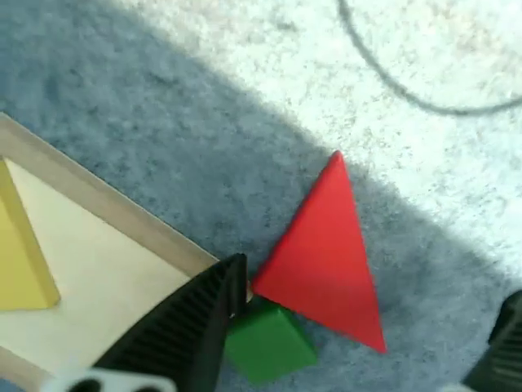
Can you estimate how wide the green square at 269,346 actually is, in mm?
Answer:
Roughly 35 millimetres
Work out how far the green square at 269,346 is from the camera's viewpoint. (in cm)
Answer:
Roughly 16.2 centimetres
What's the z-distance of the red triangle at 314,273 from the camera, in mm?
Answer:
Roughly 148 millimetres
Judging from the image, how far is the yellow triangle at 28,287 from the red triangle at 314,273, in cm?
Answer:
Roughly 11.9 centimetres
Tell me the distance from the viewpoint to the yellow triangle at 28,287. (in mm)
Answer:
Roughly 154 millimetres
